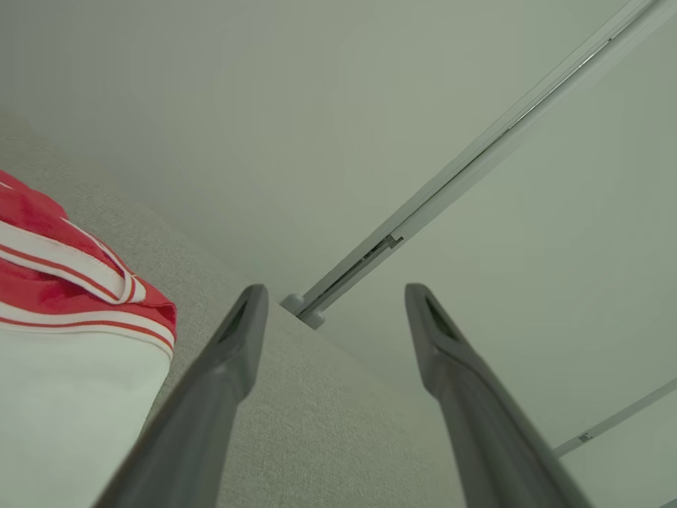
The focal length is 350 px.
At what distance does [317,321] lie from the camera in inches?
32.86

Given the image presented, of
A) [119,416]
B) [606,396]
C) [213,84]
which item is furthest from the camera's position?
[606,396]

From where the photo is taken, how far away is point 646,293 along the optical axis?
0.859 metres

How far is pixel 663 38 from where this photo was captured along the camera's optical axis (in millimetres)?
615

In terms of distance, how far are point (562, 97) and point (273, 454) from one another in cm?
76.5

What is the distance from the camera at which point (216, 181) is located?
69.3 centimetres

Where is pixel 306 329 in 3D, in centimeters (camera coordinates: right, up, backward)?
(-4.2, -10.2, -46.6)

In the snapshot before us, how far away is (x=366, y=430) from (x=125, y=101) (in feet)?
2.195

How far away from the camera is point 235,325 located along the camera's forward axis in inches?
3.45

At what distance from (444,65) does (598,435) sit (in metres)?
1.241

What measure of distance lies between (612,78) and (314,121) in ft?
1.872

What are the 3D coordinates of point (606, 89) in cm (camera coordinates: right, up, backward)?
(51.4, 31.7, -65.1)

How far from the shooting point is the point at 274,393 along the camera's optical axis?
30.9 centimetres

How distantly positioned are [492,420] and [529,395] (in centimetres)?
115.7

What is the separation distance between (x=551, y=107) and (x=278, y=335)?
0.663 m

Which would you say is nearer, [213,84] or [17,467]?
[17,467]

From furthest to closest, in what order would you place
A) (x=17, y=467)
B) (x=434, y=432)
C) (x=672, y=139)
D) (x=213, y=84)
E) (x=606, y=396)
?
1. (x=606, y=396)
2. (x=672, y=139)
3. (x=213, y=84)
4. (x=434, y=432)
5. (x=17, y=467)

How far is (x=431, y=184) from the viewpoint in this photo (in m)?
0.716

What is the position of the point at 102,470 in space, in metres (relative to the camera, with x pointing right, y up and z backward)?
(-0.123, -0.113, -0.172)

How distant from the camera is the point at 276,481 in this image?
0.242m

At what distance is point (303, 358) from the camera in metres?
0.393

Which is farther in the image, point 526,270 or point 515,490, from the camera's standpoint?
point 526,270

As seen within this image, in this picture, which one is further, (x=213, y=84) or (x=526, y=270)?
(x=526, y=270)
